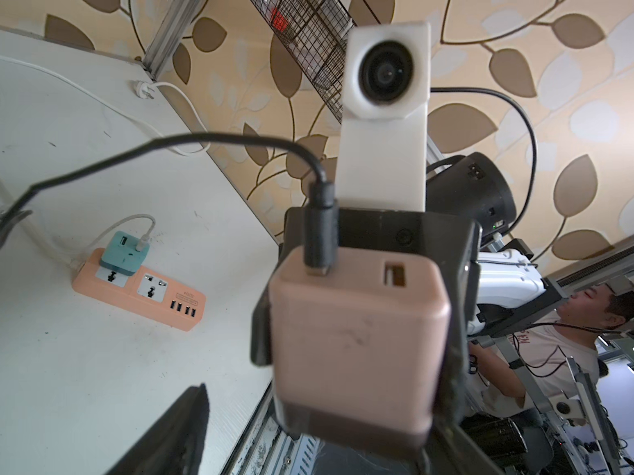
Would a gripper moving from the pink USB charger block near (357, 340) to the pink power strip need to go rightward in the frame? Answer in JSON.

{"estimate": "no"}

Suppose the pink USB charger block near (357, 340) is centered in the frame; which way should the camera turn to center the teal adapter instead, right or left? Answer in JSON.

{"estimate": "left"}

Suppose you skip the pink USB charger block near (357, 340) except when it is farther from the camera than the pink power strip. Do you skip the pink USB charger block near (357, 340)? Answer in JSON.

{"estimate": "yes"}

